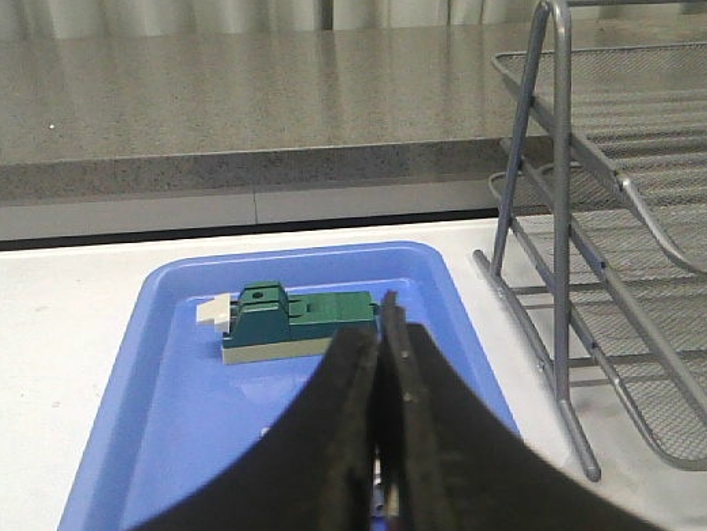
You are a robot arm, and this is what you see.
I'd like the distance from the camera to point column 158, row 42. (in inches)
Estimated at 42.2 inches.

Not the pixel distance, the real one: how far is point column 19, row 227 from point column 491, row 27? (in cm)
Roughly 78.4 centimeters in a straight line.

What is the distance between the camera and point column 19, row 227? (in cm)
69.4 centimeters, roughly.

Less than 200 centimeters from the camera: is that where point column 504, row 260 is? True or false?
true

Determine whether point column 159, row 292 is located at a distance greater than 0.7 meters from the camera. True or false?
false

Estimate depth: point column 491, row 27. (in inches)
43.0 inches, roughly.

